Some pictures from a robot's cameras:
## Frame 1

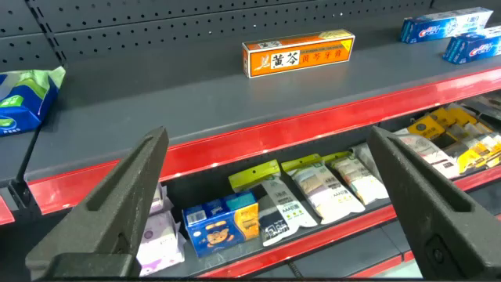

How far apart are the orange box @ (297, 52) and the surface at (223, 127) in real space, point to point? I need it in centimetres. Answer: approximately 19.1 cm
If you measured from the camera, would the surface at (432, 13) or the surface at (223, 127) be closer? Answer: the surface at (223, 127)
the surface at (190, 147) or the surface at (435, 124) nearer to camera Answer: the surface at (190, 147)
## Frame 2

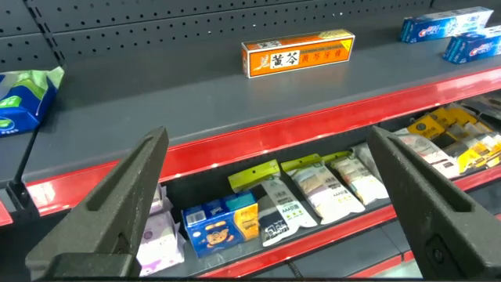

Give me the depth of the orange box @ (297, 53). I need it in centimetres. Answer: approximately 41.7 cm
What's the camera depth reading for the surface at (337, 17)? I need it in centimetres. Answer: approximately 61.2 cm
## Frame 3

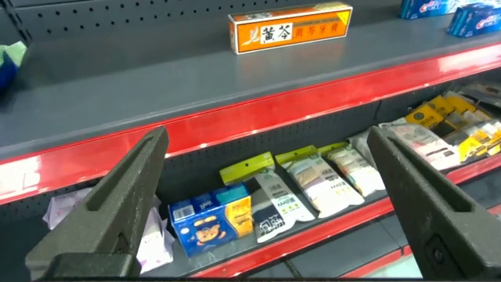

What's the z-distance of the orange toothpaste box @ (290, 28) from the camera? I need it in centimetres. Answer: approximately 37.8 cm
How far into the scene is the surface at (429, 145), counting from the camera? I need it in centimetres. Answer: approximately 76.1 cm
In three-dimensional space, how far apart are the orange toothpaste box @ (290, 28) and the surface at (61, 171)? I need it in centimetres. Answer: approximately 33.9 cm
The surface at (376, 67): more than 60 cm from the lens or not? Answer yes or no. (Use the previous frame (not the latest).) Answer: no
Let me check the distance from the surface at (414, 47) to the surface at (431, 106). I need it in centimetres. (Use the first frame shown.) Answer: approximately 15.3 cm
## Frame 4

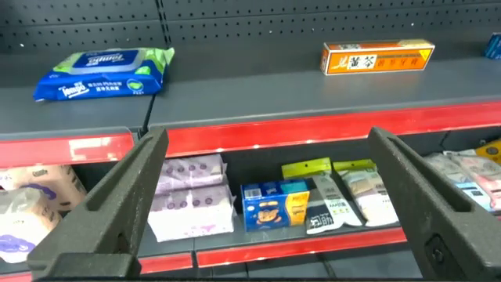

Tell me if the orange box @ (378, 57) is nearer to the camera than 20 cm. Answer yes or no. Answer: no
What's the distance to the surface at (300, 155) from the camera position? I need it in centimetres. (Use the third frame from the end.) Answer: approximately 84.1 cm
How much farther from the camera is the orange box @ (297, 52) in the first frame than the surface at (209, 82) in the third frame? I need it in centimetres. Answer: 10.2 cm
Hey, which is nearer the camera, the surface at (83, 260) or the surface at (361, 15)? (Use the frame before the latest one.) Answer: the surface at (83, 260)
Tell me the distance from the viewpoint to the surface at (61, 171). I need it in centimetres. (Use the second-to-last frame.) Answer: approximately 25.3 cm
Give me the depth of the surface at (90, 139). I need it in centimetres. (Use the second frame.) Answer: approximately 31.7 cm
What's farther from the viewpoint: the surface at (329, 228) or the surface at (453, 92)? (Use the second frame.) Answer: the surface at (329, 228)
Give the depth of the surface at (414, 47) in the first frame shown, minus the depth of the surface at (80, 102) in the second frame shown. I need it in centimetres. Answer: 11.9 cm
